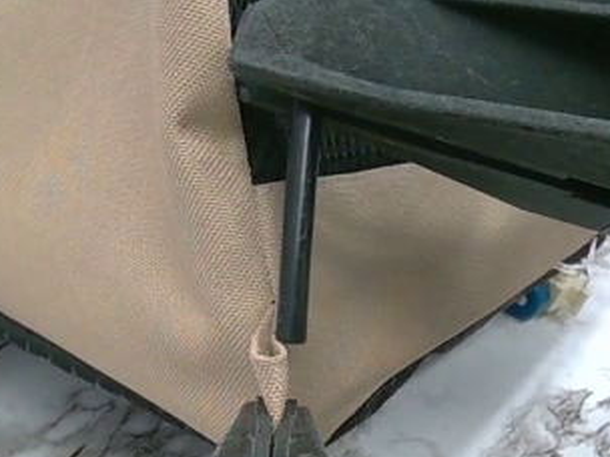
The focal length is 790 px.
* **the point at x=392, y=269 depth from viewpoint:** 18.6 centimetres
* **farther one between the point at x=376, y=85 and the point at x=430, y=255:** the point at x=430, y=255
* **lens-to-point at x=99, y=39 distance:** 17.6 centimetres
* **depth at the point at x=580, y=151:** 13.1 centimetres
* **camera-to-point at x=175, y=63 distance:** 15.3 centimetres
